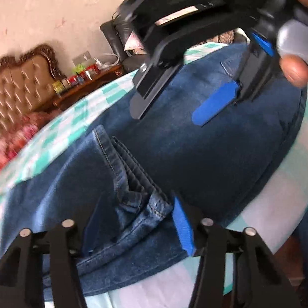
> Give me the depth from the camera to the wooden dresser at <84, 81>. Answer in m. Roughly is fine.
1.02
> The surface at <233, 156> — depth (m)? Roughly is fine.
0.14
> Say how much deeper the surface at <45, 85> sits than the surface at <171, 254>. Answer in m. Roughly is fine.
0.93
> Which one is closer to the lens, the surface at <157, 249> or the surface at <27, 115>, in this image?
surface at <157, 249>
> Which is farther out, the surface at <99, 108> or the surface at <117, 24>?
surface at <117, 24>
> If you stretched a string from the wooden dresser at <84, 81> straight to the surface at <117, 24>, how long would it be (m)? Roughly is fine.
0.59
